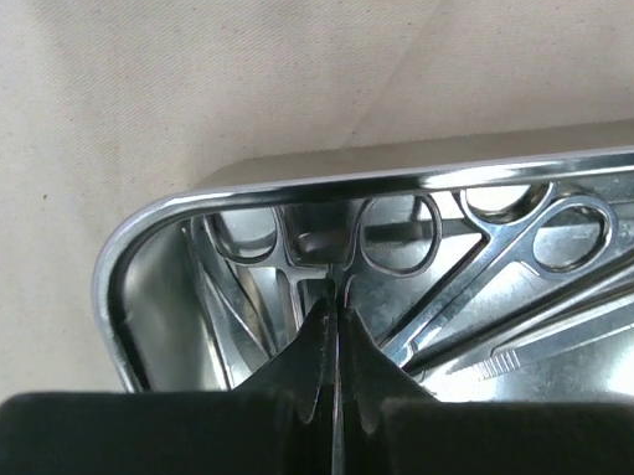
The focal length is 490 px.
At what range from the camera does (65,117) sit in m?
0.135

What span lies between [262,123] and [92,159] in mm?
50

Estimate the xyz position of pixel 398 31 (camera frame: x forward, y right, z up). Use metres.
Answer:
(0.121, 0.020, 0.051)

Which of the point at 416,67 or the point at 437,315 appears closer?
the point at 416,67

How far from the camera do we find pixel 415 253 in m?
0.141

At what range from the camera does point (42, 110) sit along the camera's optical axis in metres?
0.134

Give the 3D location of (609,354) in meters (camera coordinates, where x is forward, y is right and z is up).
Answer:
(0.157, 0.099, -0.039)

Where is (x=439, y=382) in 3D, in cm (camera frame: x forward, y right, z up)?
(16.2, 4.2, -5.0)

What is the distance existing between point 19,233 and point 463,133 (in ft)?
0.442

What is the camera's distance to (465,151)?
0.401ft

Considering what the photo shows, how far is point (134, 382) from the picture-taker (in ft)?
0.388

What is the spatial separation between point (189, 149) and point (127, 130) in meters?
0.017

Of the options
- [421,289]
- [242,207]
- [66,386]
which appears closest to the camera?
[242,207]

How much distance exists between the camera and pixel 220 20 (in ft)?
0.401

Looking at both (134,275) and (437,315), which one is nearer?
(134,275)

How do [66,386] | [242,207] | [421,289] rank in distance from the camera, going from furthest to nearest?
[66,386] → [421,289] → [242,207]

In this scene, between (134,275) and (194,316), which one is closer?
(134,275)

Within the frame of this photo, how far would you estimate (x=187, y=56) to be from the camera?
0.126 metres

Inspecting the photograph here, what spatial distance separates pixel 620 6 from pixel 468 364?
109mm

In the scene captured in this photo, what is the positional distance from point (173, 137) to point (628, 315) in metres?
0.150

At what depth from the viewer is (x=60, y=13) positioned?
0.406ft

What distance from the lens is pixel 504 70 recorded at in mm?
123

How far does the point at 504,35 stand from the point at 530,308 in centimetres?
8.1
